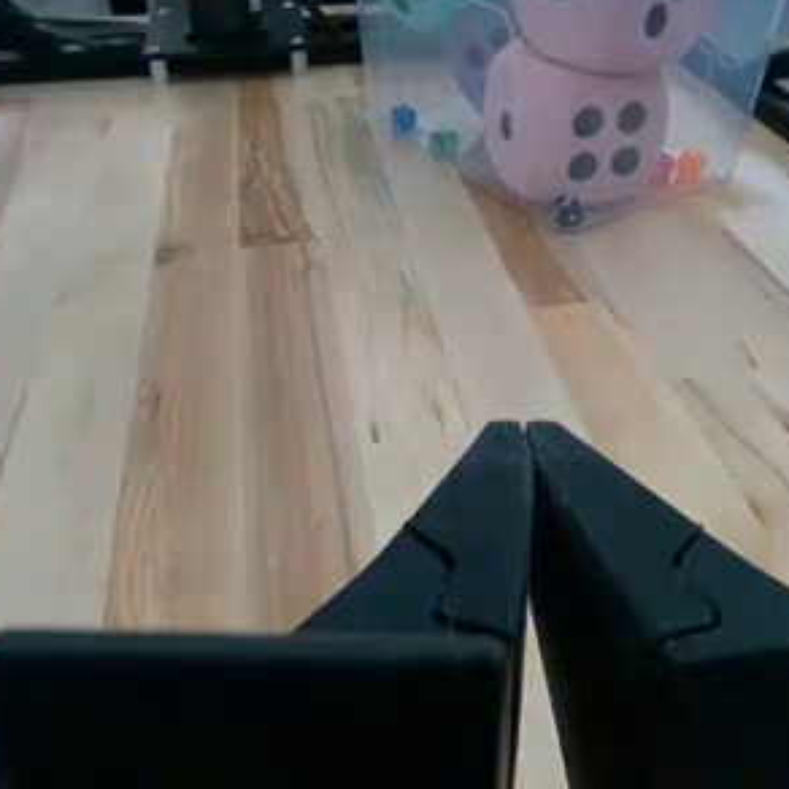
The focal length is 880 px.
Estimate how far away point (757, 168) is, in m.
0.549
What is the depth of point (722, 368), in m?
0.376
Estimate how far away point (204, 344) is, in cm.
38.9
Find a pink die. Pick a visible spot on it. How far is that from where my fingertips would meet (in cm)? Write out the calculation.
Where the fingertips would meet: at (526, 455), depth ≈ 10.9 cm
Pink die: at (576, 125), depth ≈ 45.9 cm
Forward = object depth − fingertip depth = 45.9 − 10.9 = 35.0 cm
Right of the fingertips ≈ 6.1 cm
Down from the fingertips ≈ -11.3 cm
Total distance = √(forward² + right² + down²) = √(35.0² + 6.1² + (-11.3)²) = 37.3 cm
